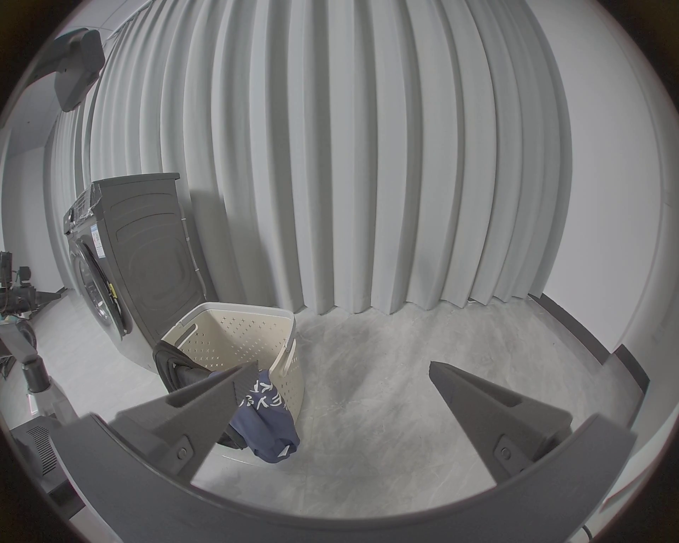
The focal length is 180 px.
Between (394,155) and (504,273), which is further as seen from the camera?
(504,273)

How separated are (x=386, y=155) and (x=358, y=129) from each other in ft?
0.538

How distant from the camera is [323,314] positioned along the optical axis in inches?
41.26

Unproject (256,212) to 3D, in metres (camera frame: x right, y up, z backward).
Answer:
(-0.429, 0.302, -0.871)

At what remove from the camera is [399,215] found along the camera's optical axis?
2.560 feet

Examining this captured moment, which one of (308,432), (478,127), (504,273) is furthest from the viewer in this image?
(504,273)

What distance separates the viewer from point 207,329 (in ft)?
1.793

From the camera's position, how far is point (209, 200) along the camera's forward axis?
79.7 cm

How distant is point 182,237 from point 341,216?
73.4cm

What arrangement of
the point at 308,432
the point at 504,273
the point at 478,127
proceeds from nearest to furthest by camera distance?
the point at 308,432
the point at 478,127
the point at 504,273

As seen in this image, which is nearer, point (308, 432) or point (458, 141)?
point (308, 432)

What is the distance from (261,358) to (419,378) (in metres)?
0.622

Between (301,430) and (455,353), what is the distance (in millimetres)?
718

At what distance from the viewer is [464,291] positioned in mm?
951

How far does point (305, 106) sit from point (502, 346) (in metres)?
1.433

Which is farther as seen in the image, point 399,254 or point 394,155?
point 399,254

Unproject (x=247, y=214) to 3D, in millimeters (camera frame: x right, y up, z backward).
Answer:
(-463, 288, -841)

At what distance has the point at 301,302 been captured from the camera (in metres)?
1.067

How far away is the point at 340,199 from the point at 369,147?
263 millimetres

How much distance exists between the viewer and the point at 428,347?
782 mm

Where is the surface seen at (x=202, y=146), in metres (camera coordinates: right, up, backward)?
(-0.688, 0.625, -0.672)

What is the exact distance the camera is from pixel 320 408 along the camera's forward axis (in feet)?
1.817

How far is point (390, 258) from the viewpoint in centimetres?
88.4
